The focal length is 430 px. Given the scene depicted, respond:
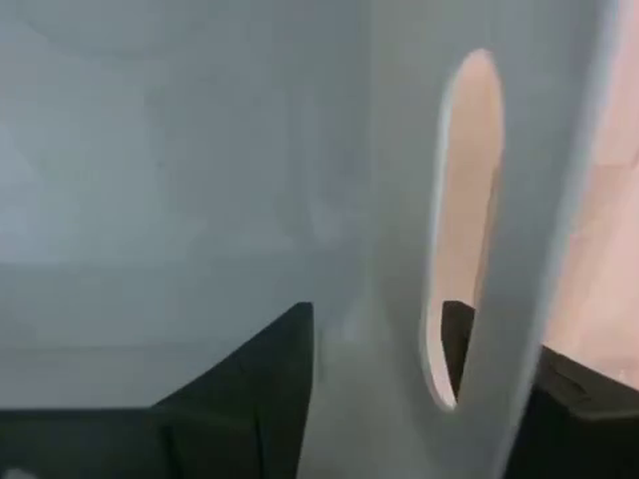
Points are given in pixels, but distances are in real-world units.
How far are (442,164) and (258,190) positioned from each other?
5.3 cm

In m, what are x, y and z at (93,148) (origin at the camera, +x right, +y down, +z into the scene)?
(-0.060, -0.024, 0.118)

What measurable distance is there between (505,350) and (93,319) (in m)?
0.123

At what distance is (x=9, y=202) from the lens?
0.123 m

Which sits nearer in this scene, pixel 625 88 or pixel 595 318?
pixel 625 88

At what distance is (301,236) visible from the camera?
13.1 cm

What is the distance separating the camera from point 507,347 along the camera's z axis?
0.250 feet

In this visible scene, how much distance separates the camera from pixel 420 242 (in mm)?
133

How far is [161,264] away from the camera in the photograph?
0.132m

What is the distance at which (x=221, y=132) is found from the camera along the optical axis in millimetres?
117

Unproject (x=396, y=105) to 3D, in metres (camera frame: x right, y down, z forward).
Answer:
(0.021, -0.036, 0.115)

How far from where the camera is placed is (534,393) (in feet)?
0.208

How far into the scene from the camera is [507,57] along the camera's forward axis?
107mm

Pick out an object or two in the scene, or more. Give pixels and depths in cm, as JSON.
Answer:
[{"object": "bin wall", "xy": [376, 345], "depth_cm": 15.0}]

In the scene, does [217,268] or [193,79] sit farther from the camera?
[217,268]

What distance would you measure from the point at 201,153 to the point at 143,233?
0.099 ft

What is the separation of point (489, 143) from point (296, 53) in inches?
2.31
